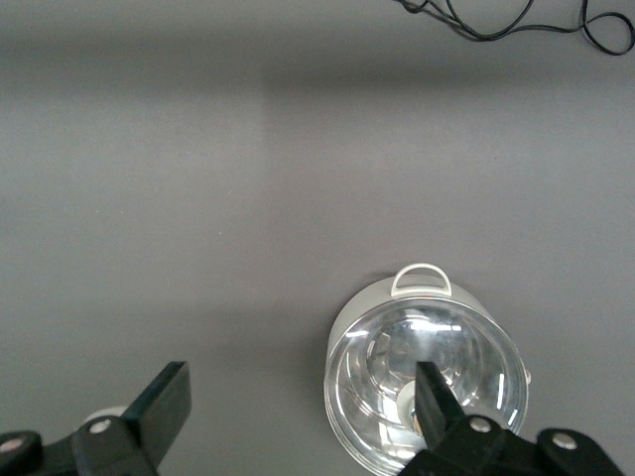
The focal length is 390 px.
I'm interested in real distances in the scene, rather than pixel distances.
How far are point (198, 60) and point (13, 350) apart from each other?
57.6 centimetres

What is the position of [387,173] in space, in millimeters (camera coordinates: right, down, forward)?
(99, -98, 565)

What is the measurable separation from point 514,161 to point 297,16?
0.378m

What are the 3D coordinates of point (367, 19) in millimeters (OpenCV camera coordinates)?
(68, -316, 546)

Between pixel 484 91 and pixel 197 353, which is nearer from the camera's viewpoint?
pixel 484 91

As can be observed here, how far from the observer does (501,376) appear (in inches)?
18.93

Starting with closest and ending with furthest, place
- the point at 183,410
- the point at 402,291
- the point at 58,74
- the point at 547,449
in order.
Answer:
the point at 547,449, the point at 183,410, the point at 402,291, the point at 58,74

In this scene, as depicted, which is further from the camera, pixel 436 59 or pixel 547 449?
pixel 436 59

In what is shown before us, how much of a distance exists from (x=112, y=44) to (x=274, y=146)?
295 millimetres

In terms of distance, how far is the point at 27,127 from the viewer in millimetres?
606

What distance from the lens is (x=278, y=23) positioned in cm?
55.7

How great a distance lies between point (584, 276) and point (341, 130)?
414 millimetres

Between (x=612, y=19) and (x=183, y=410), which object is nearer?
(x=183, y=410)

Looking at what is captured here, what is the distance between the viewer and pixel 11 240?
0.628m

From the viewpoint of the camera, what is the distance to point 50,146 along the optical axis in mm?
606

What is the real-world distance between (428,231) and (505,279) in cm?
13.5

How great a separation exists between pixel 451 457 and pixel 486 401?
49.2 centimetres

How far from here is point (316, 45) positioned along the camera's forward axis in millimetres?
556

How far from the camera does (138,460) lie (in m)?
0.085

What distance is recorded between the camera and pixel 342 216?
0.577 meters

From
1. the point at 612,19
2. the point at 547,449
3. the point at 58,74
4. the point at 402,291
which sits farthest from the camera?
the point at 58,74

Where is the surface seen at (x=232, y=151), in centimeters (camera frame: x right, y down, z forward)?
(-13.3, -13.4, 58.2)

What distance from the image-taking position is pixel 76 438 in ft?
0.332
